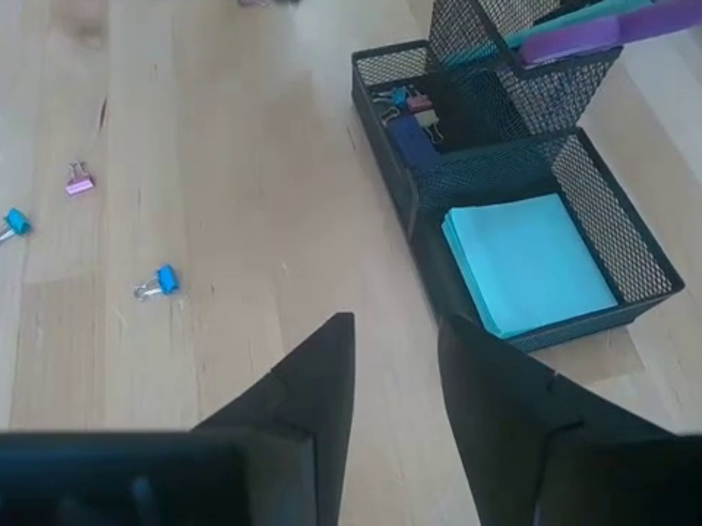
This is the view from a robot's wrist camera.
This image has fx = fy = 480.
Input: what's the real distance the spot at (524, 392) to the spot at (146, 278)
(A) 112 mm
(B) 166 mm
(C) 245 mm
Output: C
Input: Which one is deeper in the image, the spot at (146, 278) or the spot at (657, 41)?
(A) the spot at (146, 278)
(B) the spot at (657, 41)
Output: B
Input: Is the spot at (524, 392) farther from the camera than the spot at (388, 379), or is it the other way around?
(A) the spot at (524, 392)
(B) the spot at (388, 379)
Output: B
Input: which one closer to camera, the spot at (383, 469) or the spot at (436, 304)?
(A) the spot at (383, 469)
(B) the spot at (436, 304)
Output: A
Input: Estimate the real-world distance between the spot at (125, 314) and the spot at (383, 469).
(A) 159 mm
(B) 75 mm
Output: A
